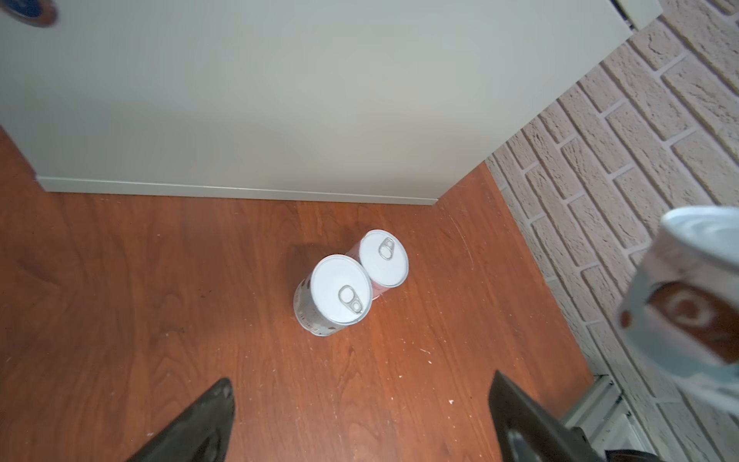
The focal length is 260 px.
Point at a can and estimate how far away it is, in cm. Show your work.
Pixel: (332, 300)
Opposite edges: (303, 327), (363, 268)
Span in pixels = √((363 − 303)² + (327 − 268)²) = 84 px
Physical span ≈ 9.4 cm
Depth = focal length × physical span / span in pixels = 260 × 9.4 / 84 = 29.1 cm
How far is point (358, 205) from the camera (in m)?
0.437
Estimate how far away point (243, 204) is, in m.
0.338
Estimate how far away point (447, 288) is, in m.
0.457
